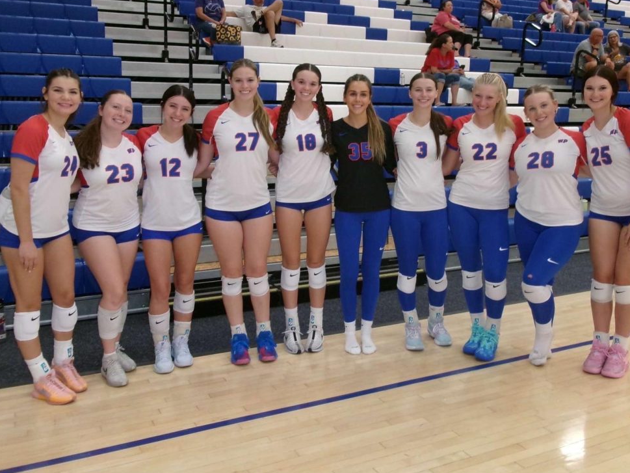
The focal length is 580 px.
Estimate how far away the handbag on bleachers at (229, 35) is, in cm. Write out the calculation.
Edge pixels: (215, 34), (241, 34)
Actual size ≈ 29.9 cm
Apparent size = 241 - 215 = 26 px
Distance from the camera = focal length × actual size / apparent size = 580 × 29.9 / 26 = 667.0 cm
